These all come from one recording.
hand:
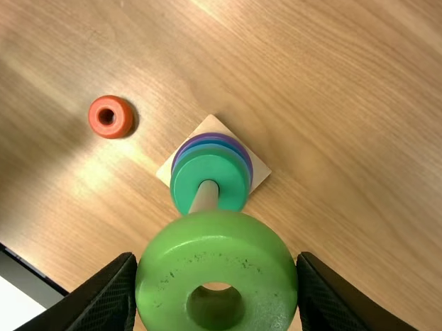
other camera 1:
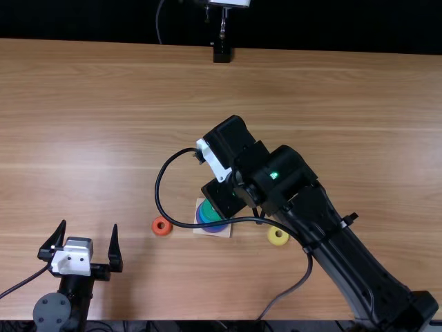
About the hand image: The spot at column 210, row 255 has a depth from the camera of 8 centimeters.
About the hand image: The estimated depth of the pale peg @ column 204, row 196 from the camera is 16 centimeters.
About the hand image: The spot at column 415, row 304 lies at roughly 31 centimeters from the camera.
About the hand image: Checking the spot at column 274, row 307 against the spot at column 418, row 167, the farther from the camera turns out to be the spot at column 418, row 167.
